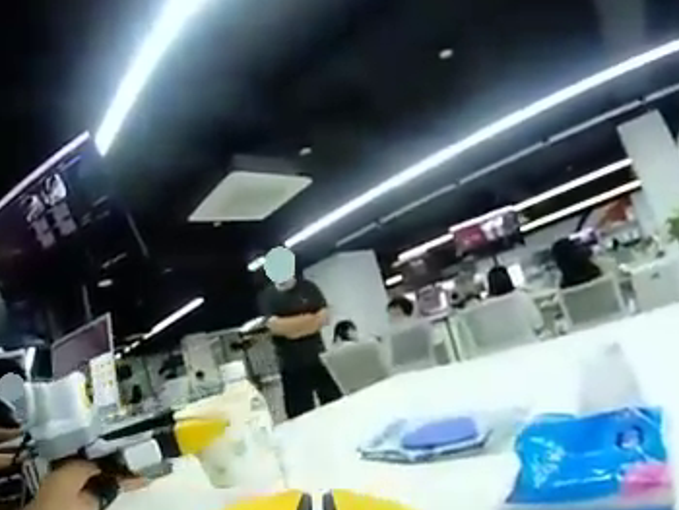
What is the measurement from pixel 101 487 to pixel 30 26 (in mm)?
2529

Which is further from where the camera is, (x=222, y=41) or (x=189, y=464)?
(x=222, y=41)

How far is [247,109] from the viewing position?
3198mm

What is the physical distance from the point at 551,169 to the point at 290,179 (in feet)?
12.042

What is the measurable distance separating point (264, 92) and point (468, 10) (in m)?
1.783

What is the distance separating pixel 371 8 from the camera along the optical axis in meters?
2.590

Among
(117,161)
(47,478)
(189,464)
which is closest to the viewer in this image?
(47,478)

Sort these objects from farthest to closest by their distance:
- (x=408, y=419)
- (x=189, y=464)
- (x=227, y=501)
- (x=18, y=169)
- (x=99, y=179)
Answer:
(x=18, y=169) → (x=99, y=179) → (x=189, y=464) → (x=408, y=419) → (x=227, y=501)

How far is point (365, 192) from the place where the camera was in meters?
4.922

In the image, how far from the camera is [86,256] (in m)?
0.937

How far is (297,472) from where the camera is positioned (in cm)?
54.3

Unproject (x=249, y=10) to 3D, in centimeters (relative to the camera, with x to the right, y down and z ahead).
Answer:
(-54.4, -160.9, 228.8)

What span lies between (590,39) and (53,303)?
4.817m

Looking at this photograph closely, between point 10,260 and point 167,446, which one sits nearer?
point 167,446

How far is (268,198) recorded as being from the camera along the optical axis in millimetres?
4064

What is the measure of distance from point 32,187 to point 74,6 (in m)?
1.578

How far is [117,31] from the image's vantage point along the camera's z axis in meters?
1.933

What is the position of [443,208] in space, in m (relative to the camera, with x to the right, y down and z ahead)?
(1.404, -0.648, 5.448)

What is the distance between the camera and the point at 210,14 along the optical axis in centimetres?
220.5

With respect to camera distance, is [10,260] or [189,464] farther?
[10,260]

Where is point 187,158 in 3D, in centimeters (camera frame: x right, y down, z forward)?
(-134.9, -90.6, 347.0)

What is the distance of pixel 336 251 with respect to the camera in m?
5.453

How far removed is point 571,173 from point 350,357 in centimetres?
458.2
